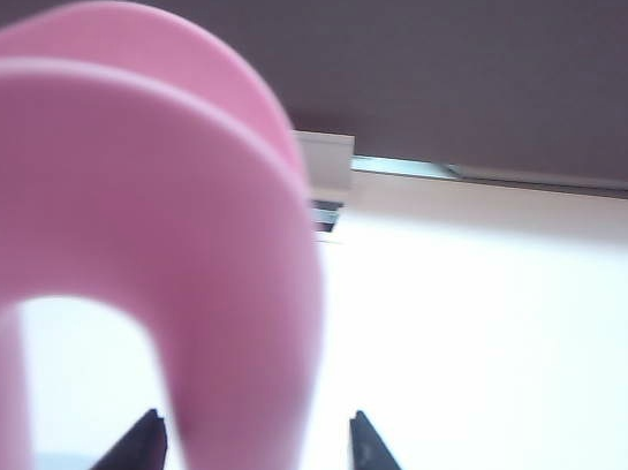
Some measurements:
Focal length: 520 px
Of the surface at column 458, row 407 and the surface at column 416, row 145, the camera is closer to the surface at column 458, row 407.
From the viewpoint, the surface at column 447, row 133 is farther than the surface at column 407, row 288 by approximately 140 mm.
Of the two, the surface at column 396, row 394 and the surface at column 528, row 166, the farther is the surface at column 528, row 166.
As far as I can tell, the surface at column 280, row 48 is 518 mm from the camera.
The distance separating the surface at column 528, row 166 and the surface at column 396, row 394 is roughly 323 mm.
The distance separating the surface at column 416, row 145 and the surface at column 458, row 407 is roughly 311 mm.
The distance of the surface at column 280, row 48 from the surface at column 407, row 288 is about 280 mm.
